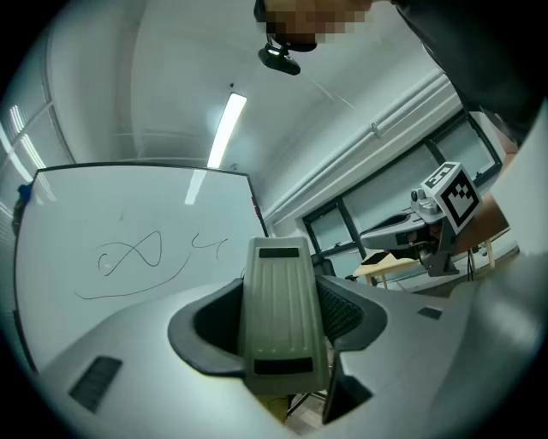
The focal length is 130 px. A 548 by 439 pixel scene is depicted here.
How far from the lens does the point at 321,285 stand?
7.9 cm

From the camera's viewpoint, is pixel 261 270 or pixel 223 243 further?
pixel 223 243

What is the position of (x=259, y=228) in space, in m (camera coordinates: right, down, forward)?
(-0.091, 0.067, 0.705)

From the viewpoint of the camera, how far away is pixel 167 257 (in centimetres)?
37.2

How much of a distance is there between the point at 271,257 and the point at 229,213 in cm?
58.7

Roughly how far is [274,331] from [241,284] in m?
0.04

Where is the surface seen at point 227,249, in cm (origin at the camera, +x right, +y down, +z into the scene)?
(-21.1, 14.4, 53.7)

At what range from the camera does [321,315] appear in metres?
0.08

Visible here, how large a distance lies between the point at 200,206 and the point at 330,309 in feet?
2.03

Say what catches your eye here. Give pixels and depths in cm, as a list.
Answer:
- eraser [283, 313]: 6.9 cm

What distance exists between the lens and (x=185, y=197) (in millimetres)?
512

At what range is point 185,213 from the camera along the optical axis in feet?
1.59

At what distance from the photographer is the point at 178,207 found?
18.63 inches

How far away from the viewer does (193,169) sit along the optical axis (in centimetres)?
60.7

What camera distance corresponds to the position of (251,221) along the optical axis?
69.6 centimetres

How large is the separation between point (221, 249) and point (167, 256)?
0.21 meters

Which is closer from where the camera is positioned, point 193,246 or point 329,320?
point 329,320

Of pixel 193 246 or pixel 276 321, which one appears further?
pixel 193 246
